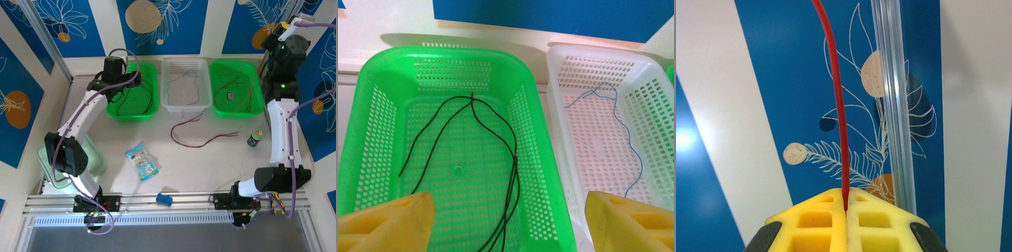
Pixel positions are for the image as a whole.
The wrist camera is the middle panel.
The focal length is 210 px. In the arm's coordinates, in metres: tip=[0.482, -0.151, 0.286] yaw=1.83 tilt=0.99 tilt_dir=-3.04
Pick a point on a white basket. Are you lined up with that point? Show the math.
White basket: pixel (558, 105)
Going straight down, the gripper lands at: (470, 231)
Error right in the image ≈ 0.119 m
Error up in the image ≈ 0.177 m
Image right, in the arm's axes = (cos(yaw), sin(yaw)) = (cos(1.83), sin(1.83)) = (-0.256, 0.967)
Image up, in the arm's axes = (-sin(yaw), cos(yaw)) = (-0.967, -0.256)
Move = error right × image right + error up × image up = 0.119 × (-0.256, 0.967) + 0.177 × (-0.967, -0.256) = (-0.202, 0.070) m
New position = tip + move = (0.482, -0.151) + (-0.202, 0.070) = (0.280, -0.081) m
Length of the move = √((-0.202)² + 0.070²) = 0.214 m
Lined up (within 0.02 m)? 0.214 ≥ 0.02, so no
